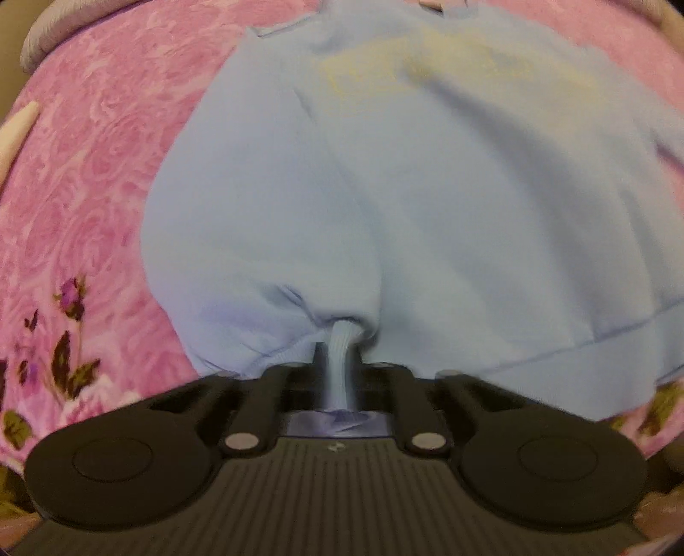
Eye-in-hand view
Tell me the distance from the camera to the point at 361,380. 4 inches
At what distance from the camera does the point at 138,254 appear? 8 inches
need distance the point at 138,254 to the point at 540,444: 10 inches
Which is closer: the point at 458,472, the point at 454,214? the point at 458,472
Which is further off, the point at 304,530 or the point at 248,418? the point at 248,418
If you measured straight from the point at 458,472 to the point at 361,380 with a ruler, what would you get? 2 inches
